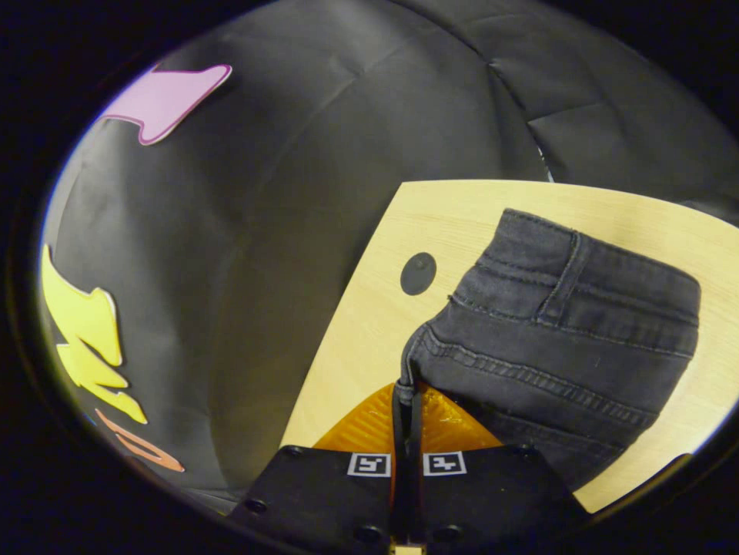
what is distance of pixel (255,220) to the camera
Approx. 29.0 centimetres.
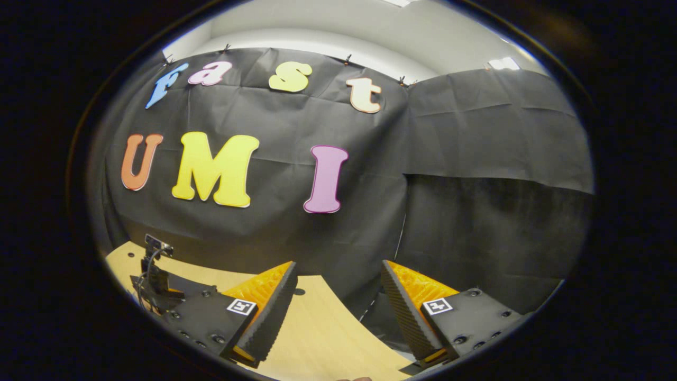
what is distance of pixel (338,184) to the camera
Approx. 76.1 centimetres.
